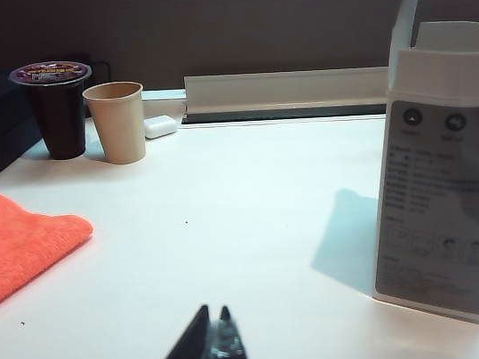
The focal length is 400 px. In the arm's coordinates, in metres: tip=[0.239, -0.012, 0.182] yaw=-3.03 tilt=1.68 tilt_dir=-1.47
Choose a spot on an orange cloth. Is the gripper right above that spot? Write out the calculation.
Orange cloth: at (5, 243)
Going straight down, the gripper lands: below the image
Error right in the image ≈ -0.230 m
Error up in the image ≈ 0.242 m
Image right, in the arm's axes = (cos(yaw), sin(yaw)) = (cos(-3.03), sin(-3.03)) = (-0.994, -0.111)
Image up, in the arm's axes = (-sin(yaw), cos(yaw)) = (0.111, -0.994)
Move = error right × image right + error up × image up = -0.230 × (-0.994, -0.111) + 0.242 × (0.111, -0.994) = (0.255, -0.215) m
Target = tip + move = (0.239, -0.012) + (0.255, -0.215) = (0.494, -0.227) m
Distance to move = √(0.255² + (-0.215)²) = 0.334 m
Lined up (within 0.02 m)? 0.334 ≥ 0.02, so no
